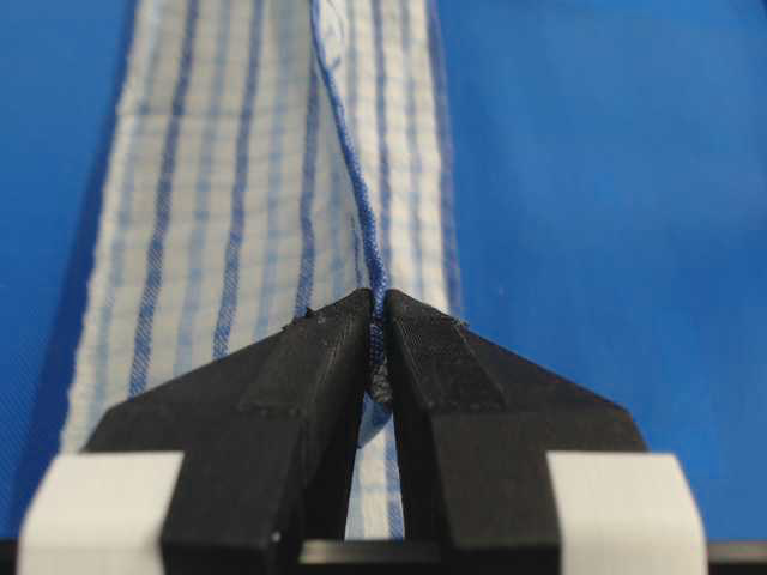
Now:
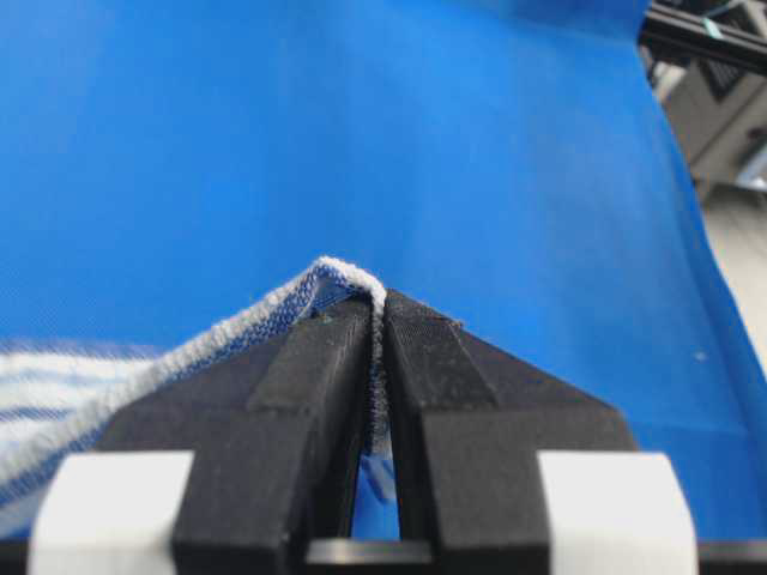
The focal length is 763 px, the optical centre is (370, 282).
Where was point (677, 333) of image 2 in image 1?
out of view
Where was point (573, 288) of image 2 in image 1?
out of view
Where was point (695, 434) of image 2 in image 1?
[724, 41]
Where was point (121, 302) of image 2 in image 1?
out of view
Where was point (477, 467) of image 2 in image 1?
on the gripper
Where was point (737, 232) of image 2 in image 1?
out of view
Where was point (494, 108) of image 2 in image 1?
out of view
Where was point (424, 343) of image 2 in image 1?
on the gripper
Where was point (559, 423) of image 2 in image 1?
on the gripper
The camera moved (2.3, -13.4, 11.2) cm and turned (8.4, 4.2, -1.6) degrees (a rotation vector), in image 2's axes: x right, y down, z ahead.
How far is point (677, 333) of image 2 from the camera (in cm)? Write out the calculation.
Match in image 1: out of view, so can't triangulate
Estimated depth ≈ 37.5 cm
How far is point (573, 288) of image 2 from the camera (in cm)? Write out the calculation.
Match in image 1: out of view, so can't triangulate
Estimated depth ≈ 37.1 cm
